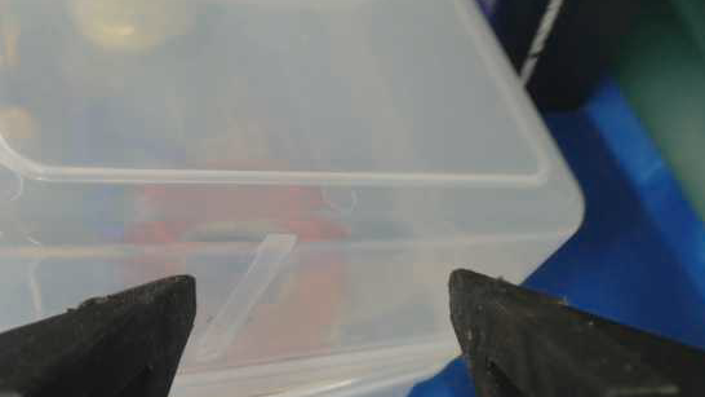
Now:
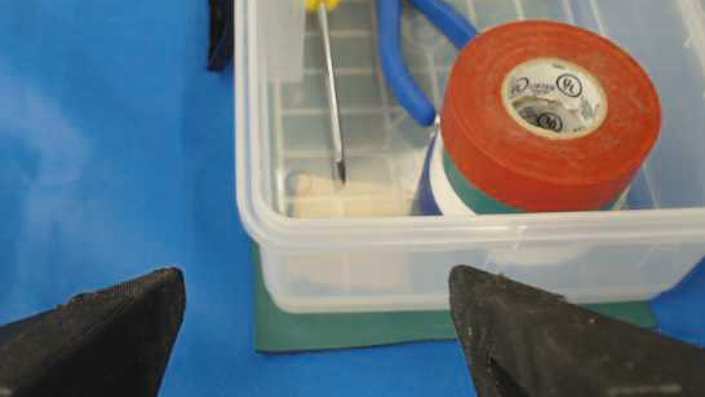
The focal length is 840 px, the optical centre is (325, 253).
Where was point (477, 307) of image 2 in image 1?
on the gripper
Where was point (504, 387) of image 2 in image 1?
on the gripper
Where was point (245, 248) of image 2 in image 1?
out of view
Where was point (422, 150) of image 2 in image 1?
hidden
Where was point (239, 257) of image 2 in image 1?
out of view
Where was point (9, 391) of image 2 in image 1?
on the gripper
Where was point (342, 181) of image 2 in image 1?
hidden
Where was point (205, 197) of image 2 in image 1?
out of view
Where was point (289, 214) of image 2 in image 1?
out of view
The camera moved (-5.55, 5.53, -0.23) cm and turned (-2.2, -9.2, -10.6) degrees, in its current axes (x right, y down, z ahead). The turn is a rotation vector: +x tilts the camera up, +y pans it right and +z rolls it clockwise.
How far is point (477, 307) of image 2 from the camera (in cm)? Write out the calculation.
Same point in image 1: it moves with the camera, so can't triangulate
Estimated depth: about 13.7 cm
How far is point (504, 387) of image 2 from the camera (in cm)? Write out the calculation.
Same point in image 1: it moves with the camera, so can't triangulate
Estimated depth: about 13.0 cm
